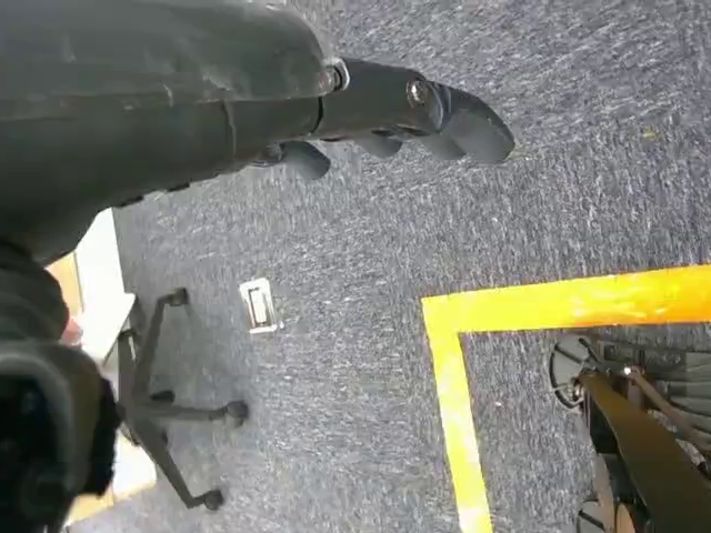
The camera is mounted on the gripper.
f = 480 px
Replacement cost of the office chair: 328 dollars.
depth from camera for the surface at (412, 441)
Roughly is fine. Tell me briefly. Approximately 81 centimetres.
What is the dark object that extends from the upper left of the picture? It is a dark robotic hand with jointed fingers.
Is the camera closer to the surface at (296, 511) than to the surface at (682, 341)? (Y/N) N
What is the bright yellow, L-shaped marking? Floor marking tape
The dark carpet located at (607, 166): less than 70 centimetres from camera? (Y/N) Y
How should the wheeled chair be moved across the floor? Roll it slowly on its casters.
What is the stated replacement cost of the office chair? The stated replacement cost is 328 dollars.
